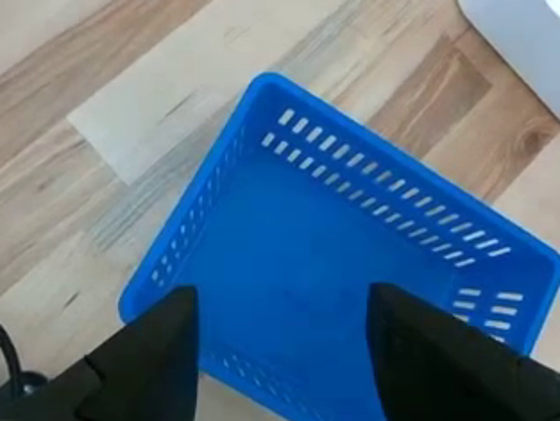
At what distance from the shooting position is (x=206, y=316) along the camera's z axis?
0.265 meters

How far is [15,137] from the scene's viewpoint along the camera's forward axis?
25.4 centimetres

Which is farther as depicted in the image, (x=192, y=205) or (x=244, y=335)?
(x=244, y=335)

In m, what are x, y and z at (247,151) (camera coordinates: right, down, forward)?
(-0.016, -0.028, 0.277)

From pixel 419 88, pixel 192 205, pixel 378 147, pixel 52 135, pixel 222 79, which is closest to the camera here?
pixel 192 205

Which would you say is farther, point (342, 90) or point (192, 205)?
point (342, 90)

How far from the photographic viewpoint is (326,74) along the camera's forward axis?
30.1 cm

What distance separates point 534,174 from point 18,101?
10.56 inches

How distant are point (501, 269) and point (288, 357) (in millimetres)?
105

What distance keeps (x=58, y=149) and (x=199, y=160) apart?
0.066 metres

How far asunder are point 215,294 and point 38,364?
8.4 cm

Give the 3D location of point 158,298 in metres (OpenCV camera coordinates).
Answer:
(-0.054, 0.038, 0.249)

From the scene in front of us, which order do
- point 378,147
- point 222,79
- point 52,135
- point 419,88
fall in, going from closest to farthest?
1. point 378,147
2. point 52,135
3. point 222,79
4. point 419,88

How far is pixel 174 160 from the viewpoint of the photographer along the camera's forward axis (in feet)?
0.896

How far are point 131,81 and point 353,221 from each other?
0.128 m

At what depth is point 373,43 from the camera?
31.1cm

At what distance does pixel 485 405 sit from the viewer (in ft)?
0.221

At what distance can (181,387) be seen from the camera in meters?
0.084

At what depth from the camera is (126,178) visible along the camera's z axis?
0.872 feet

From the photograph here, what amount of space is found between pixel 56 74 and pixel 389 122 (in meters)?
0.168

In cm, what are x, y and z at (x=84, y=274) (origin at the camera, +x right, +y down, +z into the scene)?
(-8.8, 2.9, 25.4)

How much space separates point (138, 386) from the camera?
0.066 m
